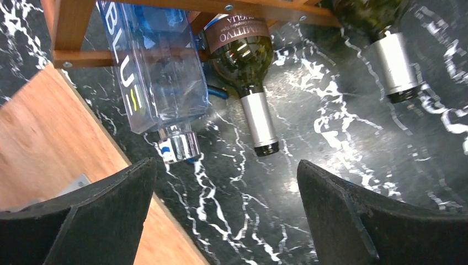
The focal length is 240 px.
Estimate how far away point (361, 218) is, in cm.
7.7
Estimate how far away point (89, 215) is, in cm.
7.9
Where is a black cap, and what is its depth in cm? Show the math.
Position in the image: (265, 150)
Edges: (256, 152), (278, 147)
Apparent span = √((278 − 256)² + (152 − 147)²) = 23 px
True span ≈ 2.5 cm
Depth = focal length × true span / apparent span = 240 × 2.5 / 23 = 26.1 cm
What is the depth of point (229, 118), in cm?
35.4
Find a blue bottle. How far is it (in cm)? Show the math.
Position in the image: (148, 30)
Edges: (120, 86), (201, 64)
Apparent span = √((201 − 120)² + (86 − 64)²) = 84 px
True span ≈ 7.2 cm
Depth = focal length × true span / apparent span = 240 × 7.2 / 84 = 20.6 cm
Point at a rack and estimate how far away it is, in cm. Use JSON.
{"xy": [67, 13], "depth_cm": 16.4}
